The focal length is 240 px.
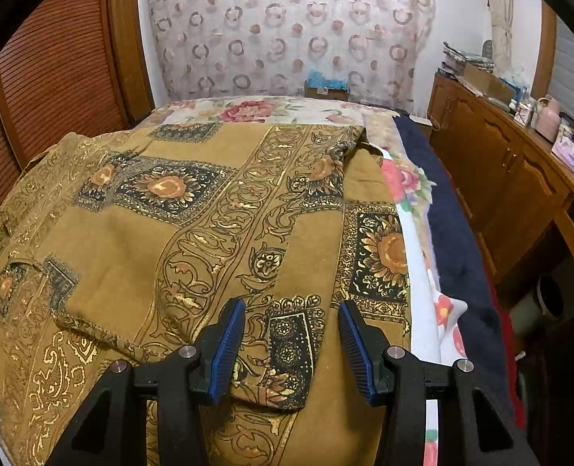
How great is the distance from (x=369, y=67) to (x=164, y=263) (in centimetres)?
200.0

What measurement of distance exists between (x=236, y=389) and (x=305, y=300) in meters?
0.057

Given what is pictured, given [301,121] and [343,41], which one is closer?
[301,121]

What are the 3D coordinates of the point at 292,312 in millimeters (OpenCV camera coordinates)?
(2, 40, 119)

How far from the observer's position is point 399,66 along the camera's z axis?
1.409 meters

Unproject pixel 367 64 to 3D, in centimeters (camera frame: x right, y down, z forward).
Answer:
(60.0, -130.5, 147.8)

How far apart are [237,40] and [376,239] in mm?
2069

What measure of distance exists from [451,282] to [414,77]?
182.7cm

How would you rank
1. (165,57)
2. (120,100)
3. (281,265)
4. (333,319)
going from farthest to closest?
1. (165,57)
2. (120,100)
3. (281,265)
4. (333,319)

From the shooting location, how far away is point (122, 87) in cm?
93.6

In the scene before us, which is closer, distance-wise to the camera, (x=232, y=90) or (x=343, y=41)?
(x=343, y=41)

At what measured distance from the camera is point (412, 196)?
636mm

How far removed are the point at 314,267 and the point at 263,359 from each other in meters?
0.061

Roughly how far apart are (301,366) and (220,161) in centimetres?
20.5

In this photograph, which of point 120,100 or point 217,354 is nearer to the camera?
point 217,354

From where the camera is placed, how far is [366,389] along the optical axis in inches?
2.49

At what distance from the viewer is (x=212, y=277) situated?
0.461 ft

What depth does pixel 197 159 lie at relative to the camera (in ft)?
0.790

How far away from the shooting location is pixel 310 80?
5.422ft

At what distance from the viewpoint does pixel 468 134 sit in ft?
3.549

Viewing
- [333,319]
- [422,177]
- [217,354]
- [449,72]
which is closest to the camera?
[217,354]

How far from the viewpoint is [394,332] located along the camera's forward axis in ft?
0.381

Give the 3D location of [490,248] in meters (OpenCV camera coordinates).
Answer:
(1.009, 0.065, 0.898)
